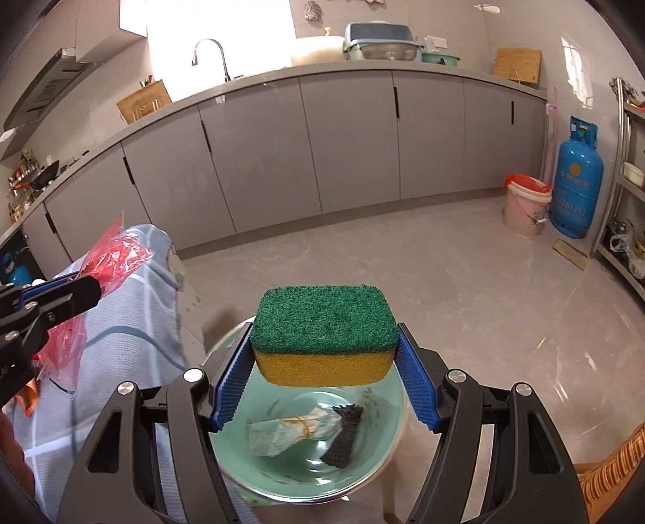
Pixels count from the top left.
deeper of the surface at (252, 354) and the surface at (432, 198): The surface at (432, 198)
larger camera distance the surface at (375, 300) or the surface at (273, 362): The surface at (375, 300)
more distant of the surface at (428, 170) / the surface at (153, 133): The surface at (428, 170)
the surface at (293, 223) distance from viewpoint: 1.182 meters
